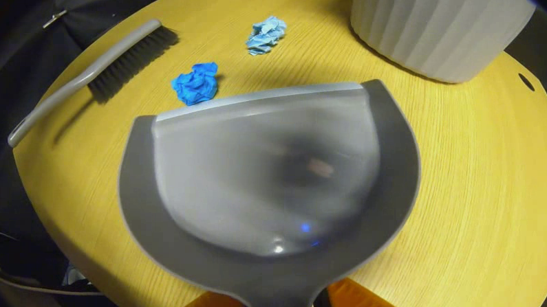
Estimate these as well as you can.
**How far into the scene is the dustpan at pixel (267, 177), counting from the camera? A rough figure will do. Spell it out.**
sixteen centimetres

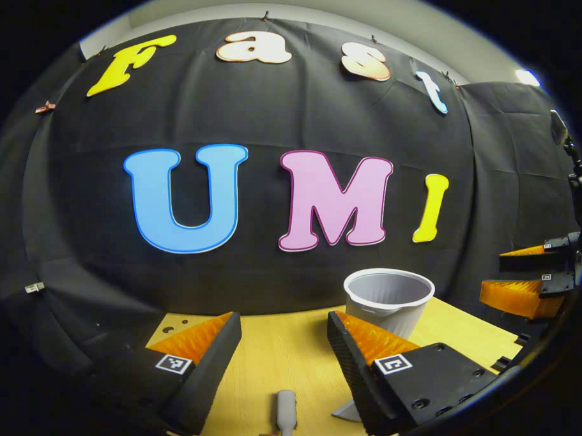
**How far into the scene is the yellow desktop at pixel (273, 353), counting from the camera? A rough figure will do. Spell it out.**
forty-six centimetres

